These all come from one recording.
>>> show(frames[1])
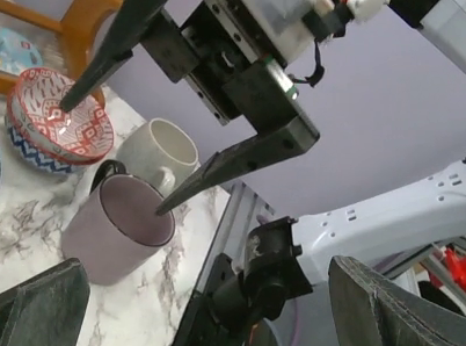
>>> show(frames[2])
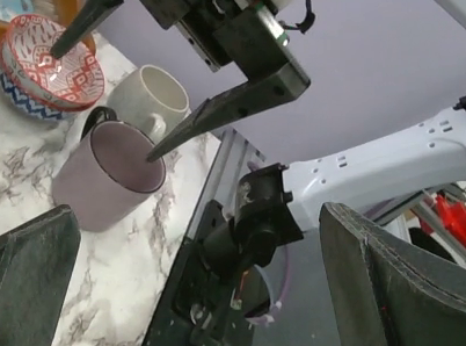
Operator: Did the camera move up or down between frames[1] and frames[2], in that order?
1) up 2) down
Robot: 2
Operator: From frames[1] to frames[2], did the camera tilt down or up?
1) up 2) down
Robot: 2
